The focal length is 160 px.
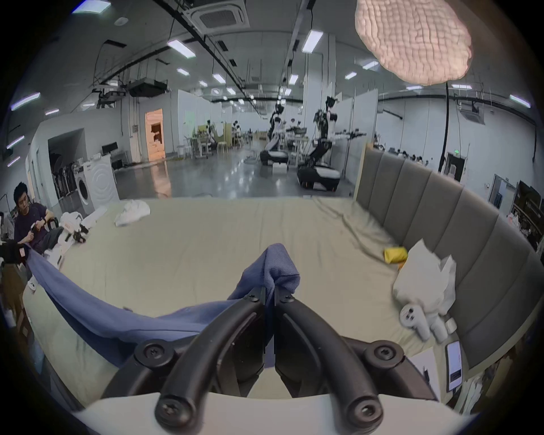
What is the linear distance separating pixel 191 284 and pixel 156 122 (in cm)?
764.7

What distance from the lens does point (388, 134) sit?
19.526 ft

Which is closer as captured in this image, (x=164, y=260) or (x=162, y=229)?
(x=164, y=260)

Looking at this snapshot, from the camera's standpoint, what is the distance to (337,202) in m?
0.91

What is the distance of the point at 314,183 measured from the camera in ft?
7.86

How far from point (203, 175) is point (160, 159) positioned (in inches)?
152.26

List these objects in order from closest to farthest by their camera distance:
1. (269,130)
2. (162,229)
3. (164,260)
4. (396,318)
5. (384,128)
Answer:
(396,318)
(164,260)
(162,229)
(269,130)
(384,128)

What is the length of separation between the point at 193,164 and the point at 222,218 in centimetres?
444.2

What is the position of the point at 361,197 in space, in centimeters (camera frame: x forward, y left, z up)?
(88.5, -54.3, 12.6)

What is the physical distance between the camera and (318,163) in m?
2.62

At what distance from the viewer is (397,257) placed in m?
0.47

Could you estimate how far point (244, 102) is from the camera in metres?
5.60

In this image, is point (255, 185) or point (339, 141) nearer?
point (255, 185)

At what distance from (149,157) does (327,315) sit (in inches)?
306.97

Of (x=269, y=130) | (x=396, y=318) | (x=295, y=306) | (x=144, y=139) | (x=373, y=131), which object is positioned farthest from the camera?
(x=144, y=139)

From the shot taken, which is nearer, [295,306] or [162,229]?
[295,306]

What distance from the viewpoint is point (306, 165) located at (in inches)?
97.42

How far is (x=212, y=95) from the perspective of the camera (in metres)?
5.35

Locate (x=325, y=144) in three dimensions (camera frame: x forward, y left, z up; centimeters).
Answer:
(223.3, -82.7, 112.6)

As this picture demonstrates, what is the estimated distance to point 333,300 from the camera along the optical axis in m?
0.38

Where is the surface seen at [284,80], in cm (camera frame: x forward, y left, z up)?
(505.9, -52.1, 572.0)

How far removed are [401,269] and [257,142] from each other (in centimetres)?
663.6

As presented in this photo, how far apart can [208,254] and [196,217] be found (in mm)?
292
